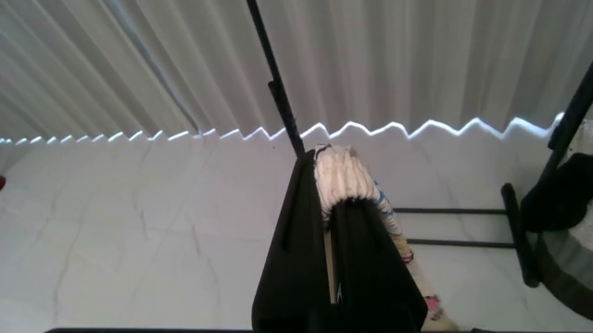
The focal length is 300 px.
### What's the z-distance of point (510, 63) from the camera in centimetres? Round it. Write numbers in words.
one hundred eighteen centimetres

### Need the camera-distance difference: point (29, 107) minus point (540, 20). Measure in centimetres. Round it. Write numbers in words.
one hundred seven centimetres

### Say the depth of point (237, 64). Measure in centimetres. Round it. Write numbers in words.
one hundred forty-eight centimetres

### Depth-wise, point (102, 114) or point (512, 125): which comes first?
point (512, 125)

### From the camera, how far is point (271, 152) in centimetres? Round it. Write numbers in words.
one hundred seventy centimetres

